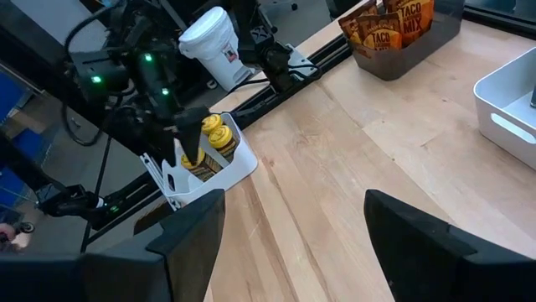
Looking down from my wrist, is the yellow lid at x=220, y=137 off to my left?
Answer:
yes
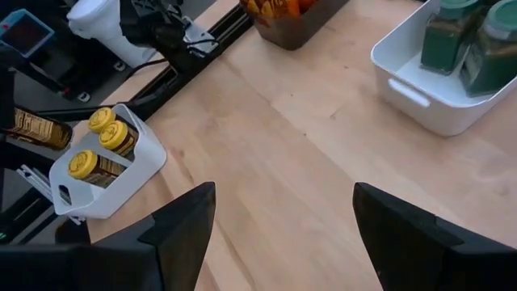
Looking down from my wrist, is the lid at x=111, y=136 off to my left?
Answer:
yes
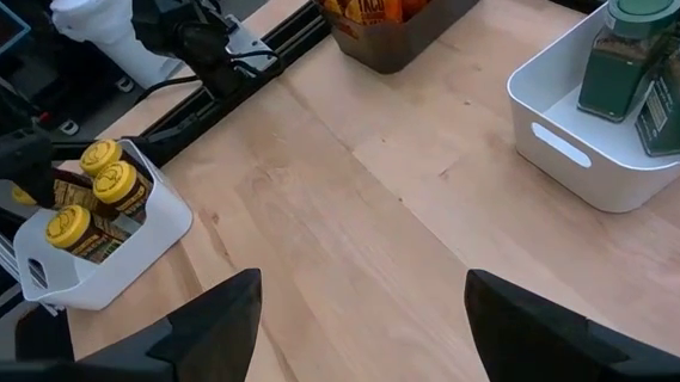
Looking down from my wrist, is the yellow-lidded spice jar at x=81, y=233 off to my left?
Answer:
yes
